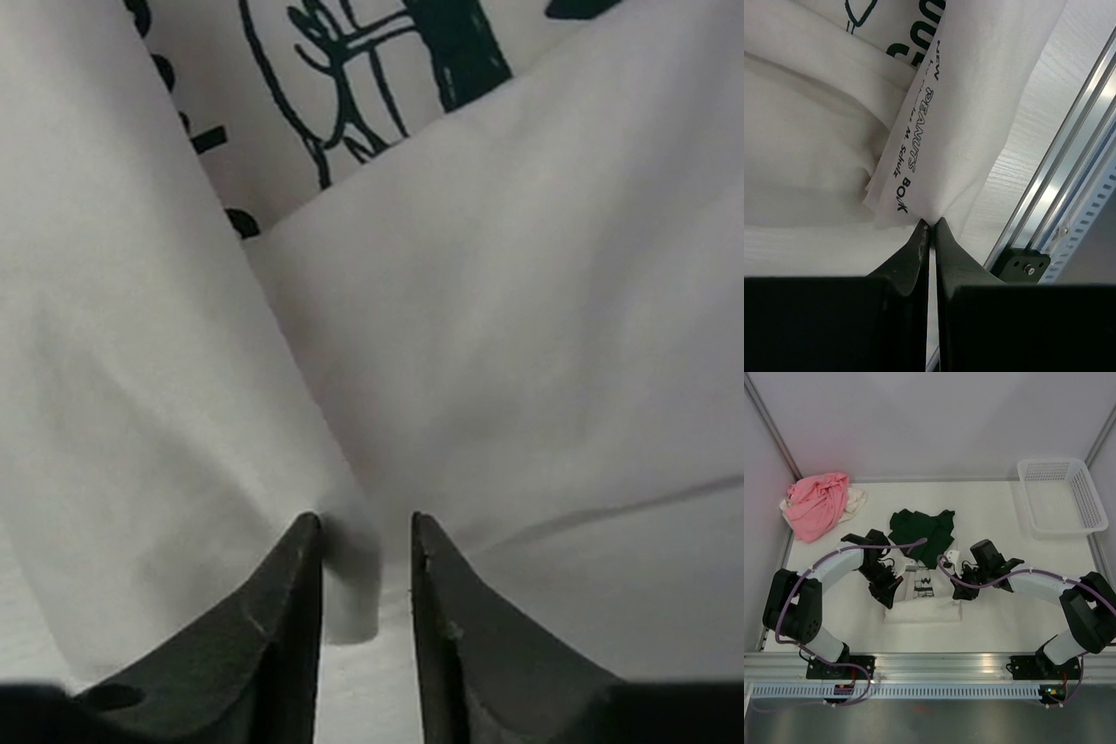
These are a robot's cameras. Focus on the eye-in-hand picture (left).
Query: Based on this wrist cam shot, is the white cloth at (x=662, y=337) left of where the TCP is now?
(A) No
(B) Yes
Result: A
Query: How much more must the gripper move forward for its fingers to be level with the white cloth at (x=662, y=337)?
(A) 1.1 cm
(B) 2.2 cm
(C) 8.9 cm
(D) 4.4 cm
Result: D
